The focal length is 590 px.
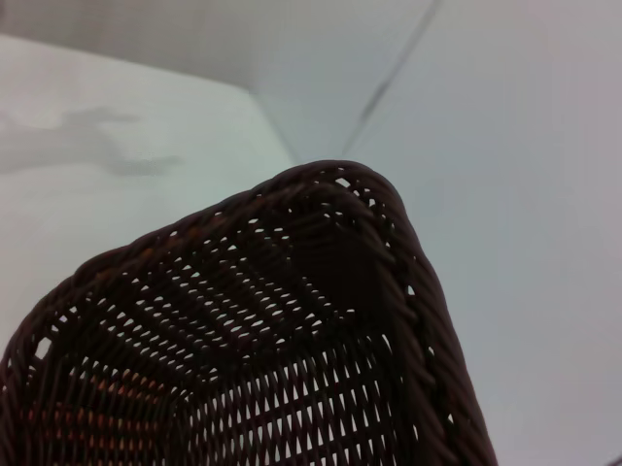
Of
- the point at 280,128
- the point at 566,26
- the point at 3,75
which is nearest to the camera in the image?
the point at 566,26

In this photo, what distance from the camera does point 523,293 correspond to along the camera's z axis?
0.514 metres

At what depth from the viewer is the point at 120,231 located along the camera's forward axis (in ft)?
1.724

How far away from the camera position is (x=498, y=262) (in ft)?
1.743

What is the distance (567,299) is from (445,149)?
178 mm

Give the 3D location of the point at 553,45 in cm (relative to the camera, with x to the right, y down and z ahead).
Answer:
(18.8, -15.1, 47.3)

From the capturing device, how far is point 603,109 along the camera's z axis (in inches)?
17.73

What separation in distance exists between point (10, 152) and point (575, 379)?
52.6 centimetres

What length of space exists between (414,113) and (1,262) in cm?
39.5

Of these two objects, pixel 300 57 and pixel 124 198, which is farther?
pixel 300 57

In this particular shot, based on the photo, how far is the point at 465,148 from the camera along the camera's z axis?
0.550 meters

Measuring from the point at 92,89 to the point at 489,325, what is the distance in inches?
19.31

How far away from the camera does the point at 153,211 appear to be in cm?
55.9

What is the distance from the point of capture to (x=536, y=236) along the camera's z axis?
1.637 ft

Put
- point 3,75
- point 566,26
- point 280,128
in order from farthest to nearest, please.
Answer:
point 280,128, point 3,75, point 566,26

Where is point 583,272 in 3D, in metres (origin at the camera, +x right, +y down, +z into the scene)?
(0.212, 0.030, 0.472)

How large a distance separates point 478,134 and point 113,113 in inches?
15.23

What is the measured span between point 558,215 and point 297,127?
0.358m

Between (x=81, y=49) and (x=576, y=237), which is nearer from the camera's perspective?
(x=576, y=237)

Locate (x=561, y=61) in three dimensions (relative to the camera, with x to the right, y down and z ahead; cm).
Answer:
(19.2, -13.7, 47.0)

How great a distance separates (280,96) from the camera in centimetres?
75.9

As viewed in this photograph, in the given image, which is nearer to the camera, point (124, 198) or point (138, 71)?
point (124, 198)

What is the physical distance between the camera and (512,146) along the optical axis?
1.675 feet
